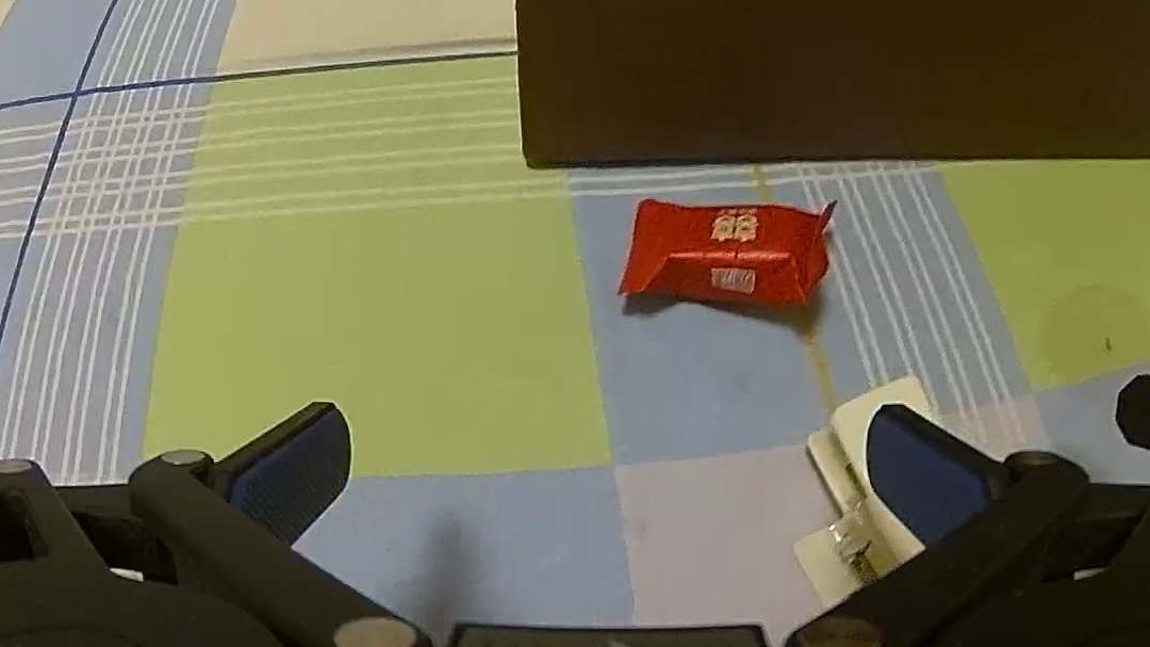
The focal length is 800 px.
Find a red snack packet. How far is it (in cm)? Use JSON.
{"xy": [758, 254], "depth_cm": 23.9}
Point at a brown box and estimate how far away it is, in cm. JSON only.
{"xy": [687, 18], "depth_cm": 23.3}
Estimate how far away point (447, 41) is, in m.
0.32
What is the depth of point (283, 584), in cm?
6.7
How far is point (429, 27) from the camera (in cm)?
32.9
